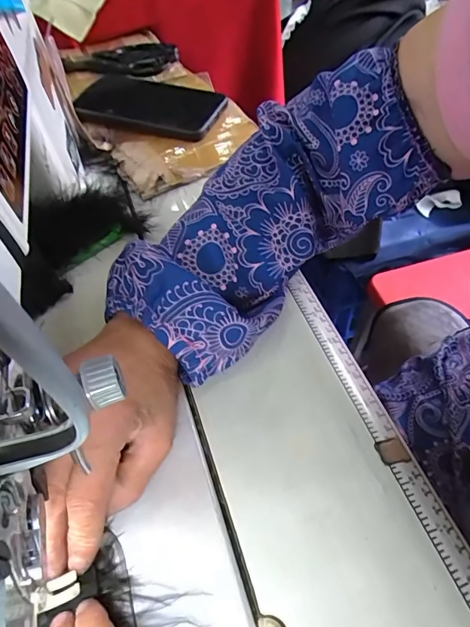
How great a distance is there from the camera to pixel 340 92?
0.883 ft

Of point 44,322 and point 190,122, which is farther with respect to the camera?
point 190,122

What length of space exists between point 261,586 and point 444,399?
29.4cm

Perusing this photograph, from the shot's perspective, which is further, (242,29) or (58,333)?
(242,29)

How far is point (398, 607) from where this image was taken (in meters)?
0.200

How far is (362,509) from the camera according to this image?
225 millimetres

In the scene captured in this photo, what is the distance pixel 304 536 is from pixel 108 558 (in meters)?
0.102

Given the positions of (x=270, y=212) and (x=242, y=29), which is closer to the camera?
(x=270, y=212)

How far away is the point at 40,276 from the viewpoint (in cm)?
31.6

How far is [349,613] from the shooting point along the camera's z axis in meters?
0.200

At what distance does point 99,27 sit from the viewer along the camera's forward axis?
0.570 meters

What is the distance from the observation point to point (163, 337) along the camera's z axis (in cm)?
24.1

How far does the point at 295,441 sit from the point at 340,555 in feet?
0.200

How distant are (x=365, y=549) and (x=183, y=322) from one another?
15.1 centimetres

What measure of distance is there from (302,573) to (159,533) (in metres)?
0.076

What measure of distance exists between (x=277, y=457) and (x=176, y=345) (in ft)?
0.285

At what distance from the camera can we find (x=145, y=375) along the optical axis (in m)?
0.228

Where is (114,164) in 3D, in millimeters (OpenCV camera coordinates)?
(-120, -149, 422)

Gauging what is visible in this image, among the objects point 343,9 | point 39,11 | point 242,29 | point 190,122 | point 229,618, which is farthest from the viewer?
point 343,9

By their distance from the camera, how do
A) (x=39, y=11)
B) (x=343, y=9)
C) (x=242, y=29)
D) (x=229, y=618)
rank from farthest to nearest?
(x=343, y=9) > (x=242, y=29) > (x=39, y=11) > (x=229, y=618)

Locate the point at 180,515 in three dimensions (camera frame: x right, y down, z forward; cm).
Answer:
(-3.0, 10.9, 22.9)

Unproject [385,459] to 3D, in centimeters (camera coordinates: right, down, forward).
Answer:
(8.6, 8.4, 24.2)

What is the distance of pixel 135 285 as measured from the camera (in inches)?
9.70
